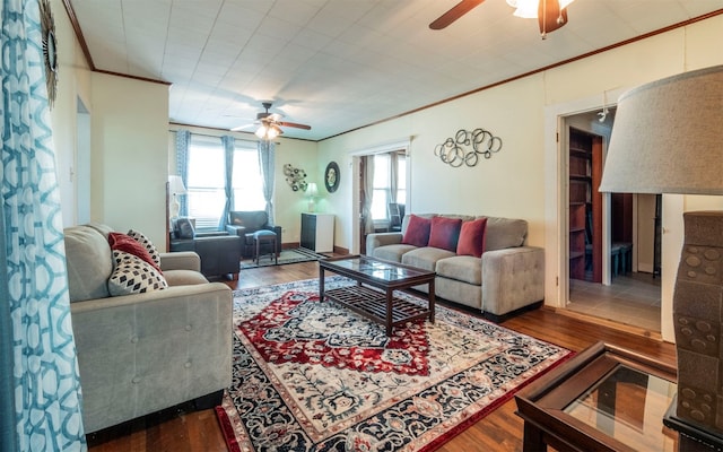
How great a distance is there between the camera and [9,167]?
904 mm

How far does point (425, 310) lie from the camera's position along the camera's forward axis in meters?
3.07

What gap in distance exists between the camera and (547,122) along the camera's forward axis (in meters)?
3.41

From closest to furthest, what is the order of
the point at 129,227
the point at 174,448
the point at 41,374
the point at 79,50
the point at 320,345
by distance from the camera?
the point at 41,374 → the point at 174,448 → the point at 320,345 → the point at 79,50 → the point at 129,227

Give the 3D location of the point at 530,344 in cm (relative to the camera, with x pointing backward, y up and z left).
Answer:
(-260, -92, -132)

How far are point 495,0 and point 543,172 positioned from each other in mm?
1830

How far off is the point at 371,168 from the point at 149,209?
423cm

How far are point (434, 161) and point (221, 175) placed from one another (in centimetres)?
422

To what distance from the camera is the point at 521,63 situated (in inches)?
131

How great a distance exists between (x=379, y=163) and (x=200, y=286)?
6.00 metres

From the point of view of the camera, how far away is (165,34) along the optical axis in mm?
2824

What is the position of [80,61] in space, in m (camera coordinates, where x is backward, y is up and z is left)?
(-3.11, 1.54, 2.62)

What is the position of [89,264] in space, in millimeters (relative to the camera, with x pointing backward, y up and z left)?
(-1586, -186, 1296)

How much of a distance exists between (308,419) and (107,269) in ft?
4.22

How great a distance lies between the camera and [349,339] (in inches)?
103

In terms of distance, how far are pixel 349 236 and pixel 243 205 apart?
229cm

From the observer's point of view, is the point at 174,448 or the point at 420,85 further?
the point at 420,85

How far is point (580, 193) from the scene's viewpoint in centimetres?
486

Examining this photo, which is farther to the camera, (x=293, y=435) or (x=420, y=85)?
(x=420, y=85)

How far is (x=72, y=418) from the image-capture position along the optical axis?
3.43 ft

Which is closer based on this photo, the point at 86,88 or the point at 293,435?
the point at 293,435

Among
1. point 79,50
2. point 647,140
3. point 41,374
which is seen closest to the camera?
point 647,140

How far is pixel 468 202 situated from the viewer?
4.27m
